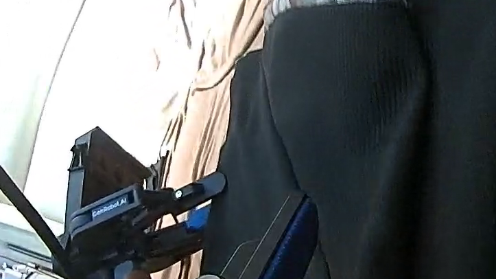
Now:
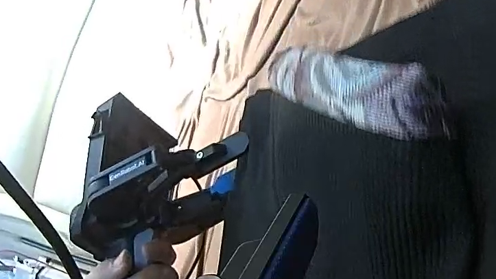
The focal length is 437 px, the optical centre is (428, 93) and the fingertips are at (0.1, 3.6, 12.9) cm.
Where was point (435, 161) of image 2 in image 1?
[395, 21]
